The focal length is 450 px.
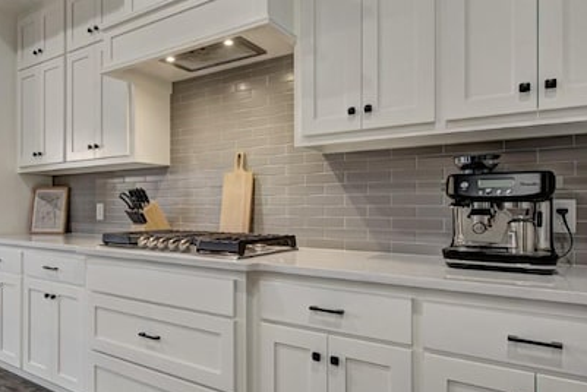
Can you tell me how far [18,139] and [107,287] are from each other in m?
1.95

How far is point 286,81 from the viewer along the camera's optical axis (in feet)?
8.17

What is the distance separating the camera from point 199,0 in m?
2.15

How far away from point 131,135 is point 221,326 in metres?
1.49

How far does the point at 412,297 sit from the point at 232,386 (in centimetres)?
81

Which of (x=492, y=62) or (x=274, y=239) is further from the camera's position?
(x=274, y=239)

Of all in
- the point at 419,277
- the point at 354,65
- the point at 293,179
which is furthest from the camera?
the point at 293,179

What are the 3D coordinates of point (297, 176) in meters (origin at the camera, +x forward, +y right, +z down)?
(2.44, 0.01, -0.10)

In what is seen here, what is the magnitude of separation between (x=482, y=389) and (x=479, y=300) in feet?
0.88

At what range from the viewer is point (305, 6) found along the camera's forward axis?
2081mm

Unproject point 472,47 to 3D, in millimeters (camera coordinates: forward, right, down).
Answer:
(1766, 631, -536)

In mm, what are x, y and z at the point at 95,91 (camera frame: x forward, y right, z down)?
(2892, -1329, -704)

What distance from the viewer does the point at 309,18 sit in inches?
81.7

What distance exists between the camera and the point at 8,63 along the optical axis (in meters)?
3.32

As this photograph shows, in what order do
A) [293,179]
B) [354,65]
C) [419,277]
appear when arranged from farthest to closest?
[293,179]
[354,65]
[419,277]

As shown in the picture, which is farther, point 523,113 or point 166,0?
point 166,0

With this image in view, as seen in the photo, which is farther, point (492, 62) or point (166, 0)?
point (166, 0)

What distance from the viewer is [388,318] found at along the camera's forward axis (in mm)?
1557

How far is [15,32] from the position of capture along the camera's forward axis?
3.38 m

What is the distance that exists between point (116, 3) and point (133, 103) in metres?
0.68

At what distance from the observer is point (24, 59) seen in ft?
10.9

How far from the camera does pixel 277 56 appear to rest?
249 centimetres

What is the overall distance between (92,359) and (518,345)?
191 centimetres
